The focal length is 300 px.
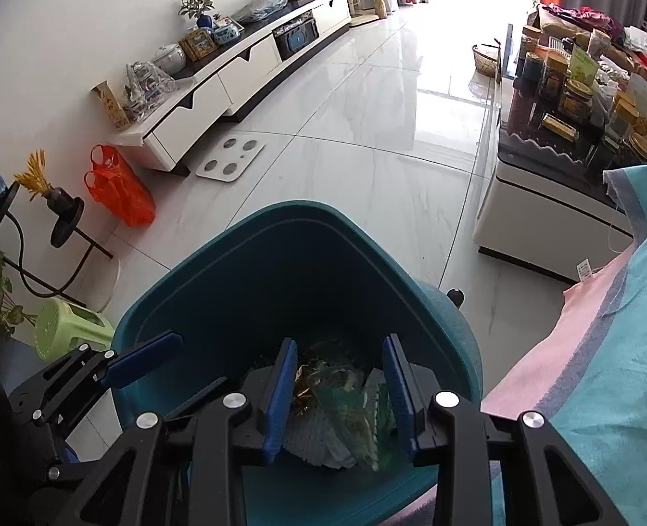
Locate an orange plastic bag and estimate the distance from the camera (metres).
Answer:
(117,187), 1.016 metres

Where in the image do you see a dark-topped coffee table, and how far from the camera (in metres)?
[552, 165], 0.473 metres

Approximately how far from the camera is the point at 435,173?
40.68 inches

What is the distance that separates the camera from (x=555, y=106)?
0.546 meters

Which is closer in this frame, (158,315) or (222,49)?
(158,315)

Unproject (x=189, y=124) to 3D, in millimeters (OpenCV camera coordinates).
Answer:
(-642, -658, 1194)

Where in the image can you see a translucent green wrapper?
(358, 413)

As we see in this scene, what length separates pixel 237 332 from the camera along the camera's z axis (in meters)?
0.258

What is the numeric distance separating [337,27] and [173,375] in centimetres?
259.0

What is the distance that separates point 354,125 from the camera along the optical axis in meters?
1.262

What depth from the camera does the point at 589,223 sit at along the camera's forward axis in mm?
464

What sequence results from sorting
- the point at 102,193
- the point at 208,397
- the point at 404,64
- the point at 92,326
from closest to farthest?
the point at 208,397
the point at 92,326
the point at 102,193
the point at 404,64

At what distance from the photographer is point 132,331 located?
17.2 centimetres

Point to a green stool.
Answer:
(71,327)

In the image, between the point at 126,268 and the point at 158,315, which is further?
the point at 126,268

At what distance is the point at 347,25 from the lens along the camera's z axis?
1.937 metres

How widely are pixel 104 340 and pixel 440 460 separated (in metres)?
1.254

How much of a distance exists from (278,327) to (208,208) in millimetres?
1046

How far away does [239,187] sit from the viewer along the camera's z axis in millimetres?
1195

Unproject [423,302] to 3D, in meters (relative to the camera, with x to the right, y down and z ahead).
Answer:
(0.051, 0.020, 0.146)

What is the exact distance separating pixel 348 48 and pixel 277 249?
7.283 ft
